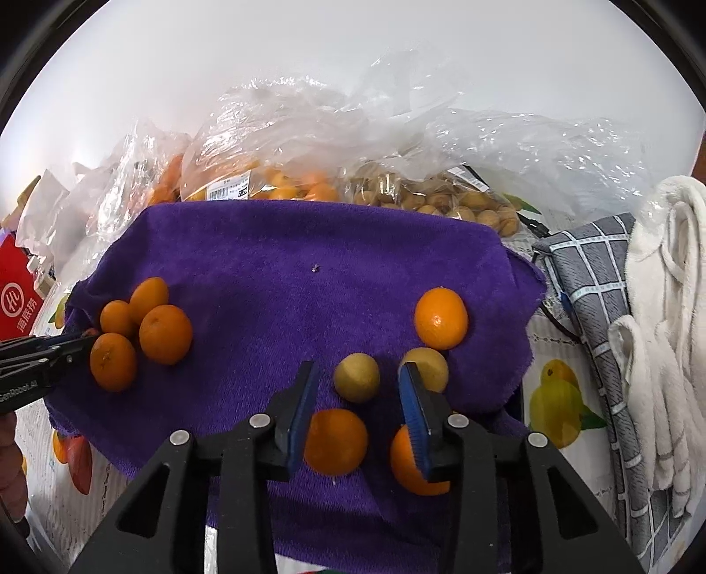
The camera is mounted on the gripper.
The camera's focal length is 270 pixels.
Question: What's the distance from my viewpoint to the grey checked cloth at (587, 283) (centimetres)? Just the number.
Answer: 14.7

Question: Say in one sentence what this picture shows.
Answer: A black gripper reaches over a purple cloth with orange and tan round fruits on it, with plastic bags of fruit behind and folded cloths to the right.

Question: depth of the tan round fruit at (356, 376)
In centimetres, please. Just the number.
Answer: 13.0

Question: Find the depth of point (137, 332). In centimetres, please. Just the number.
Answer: 15.6

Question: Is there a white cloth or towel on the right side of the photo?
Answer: Yes, there is.

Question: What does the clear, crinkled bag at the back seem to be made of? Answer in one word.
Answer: Plastic

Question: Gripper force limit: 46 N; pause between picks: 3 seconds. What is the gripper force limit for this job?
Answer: 46 N

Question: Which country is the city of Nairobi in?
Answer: Kenya

